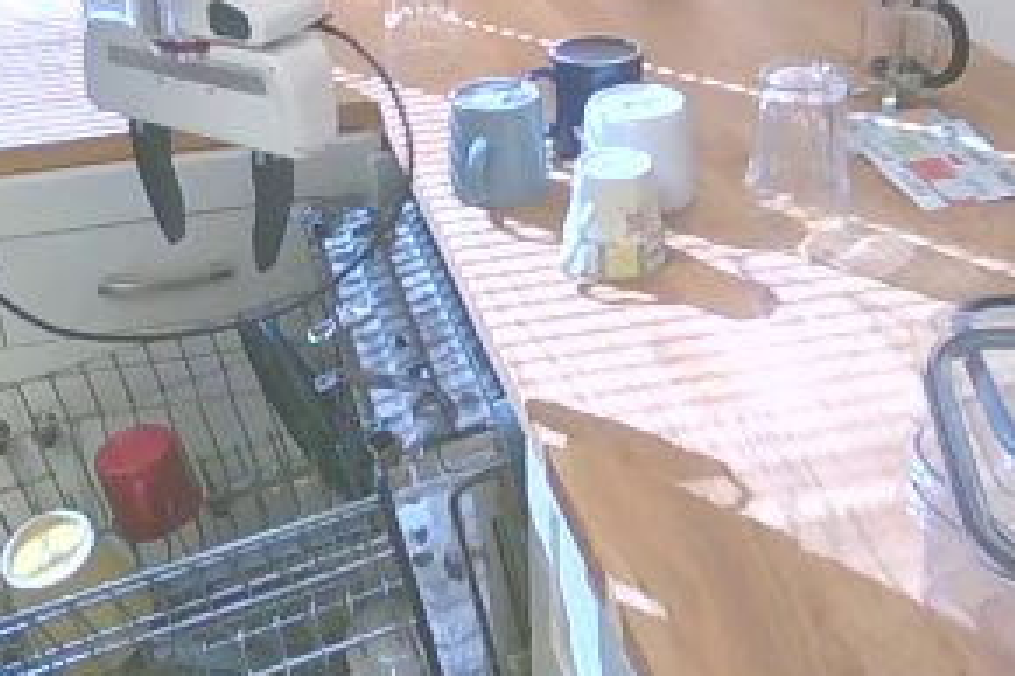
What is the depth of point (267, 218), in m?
0.93
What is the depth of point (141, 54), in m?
0.93
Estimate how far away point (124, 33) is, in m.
0.93
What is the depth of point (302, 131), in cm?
86.6
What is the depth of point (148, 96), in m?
0.94
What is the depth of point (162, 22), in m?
0.87
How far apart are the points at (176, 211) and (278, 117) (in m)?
0.16
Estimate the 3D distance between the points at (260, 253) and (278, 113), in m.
0.12
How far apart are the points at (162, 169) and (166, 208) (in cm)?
3.0
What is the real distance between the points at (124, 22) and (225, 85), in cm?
9.2
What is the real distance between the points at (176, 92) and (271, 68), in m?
0.10
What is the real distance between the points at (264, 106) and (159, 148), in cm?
12.2
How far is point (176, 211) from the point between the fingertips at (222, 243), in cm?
4.3
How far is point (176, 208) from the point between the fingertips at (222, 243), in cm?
4.4
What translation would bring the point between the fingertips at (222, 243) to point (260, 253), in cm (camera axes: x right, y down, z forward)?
3.2, 0.5, -3.5
